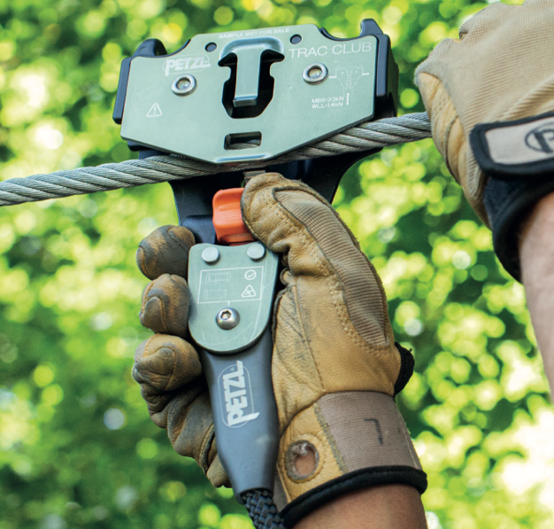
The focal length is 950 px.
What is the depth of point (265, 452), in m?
0.465
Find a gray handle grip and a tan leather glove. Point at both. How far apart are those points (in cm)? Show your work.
Gray handle grip: at (244, 415), depth ~ 47.8 cm
Tan leather glove: at (306, 354), depth ~ 48.6 cm
Gap in the image plane ~ 4.3 cm
Depth gap = 48.6 - 47.8 = 0.8 cm
Straight-line distance = sqrt(gap in the image plane**2 + depth gap**2) = sqrt(4.3**2 + 0.8**2) = 4.4 cm
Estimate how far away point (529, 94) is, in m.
0.415
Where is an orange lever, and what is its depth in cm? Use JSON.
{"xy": [230, 218], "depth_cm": 52.7}
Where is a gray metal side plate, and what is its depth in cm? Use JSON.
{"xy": [280, 114], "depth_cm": 54.9}
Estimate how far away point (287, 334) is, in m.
0.496
